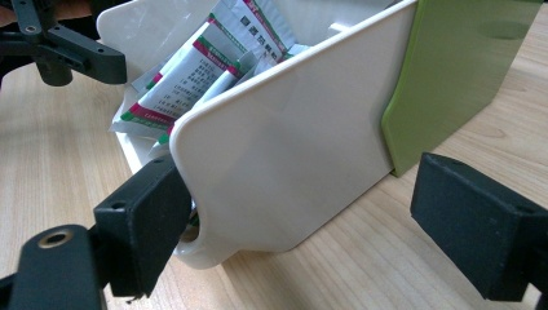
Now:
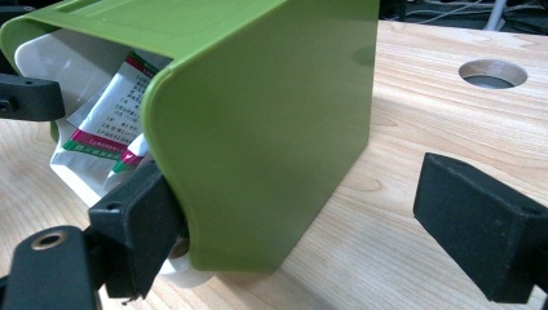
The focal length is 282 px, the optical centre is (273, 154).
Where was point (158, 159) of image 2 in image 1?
moved
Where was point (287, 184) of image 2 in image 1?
[444, 94]
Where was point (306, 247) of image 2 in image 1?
hidden
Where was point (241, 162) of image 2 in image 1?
[439, 50]
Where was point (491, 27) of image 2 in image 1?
out of view
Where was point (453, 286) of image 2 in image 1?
out of view
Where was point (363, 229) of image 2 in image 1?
[485, 163]
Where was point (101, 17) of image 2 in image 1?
out of view
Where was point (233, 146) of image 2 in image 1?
[444, 32]
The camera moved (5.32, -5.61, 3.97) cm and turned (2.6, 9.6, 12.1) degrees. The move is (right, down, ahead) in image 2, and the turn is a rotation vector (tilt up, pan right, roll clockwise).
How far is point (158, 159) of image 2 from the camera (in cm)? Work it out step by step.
Same point in image 1: it moved, so can't triangulate
Estimated depth ≈ 7.2 cm
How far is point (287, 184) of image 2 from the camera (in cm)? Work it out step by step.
Same point in image 1: (444, 94)
Lens distortion: small
Corrected for the turn = (444, 94) rotated by (-2.6, -9.6, -12.1) degrees = (371, 85)
Shift in y = 85 − 184 = -99 px
Pixels from centre = 85 − 154 = -69 px
Depth = (focal length × move down − pixels from centre × move ahead) ÷ shift = (282 × (-5.61) − (-69) × 3.97) ÷ (-99) = (-1582.02 − (-273.93)) ÷ (-99) = -1308.09 ÷ (-99) = 13.2 cm
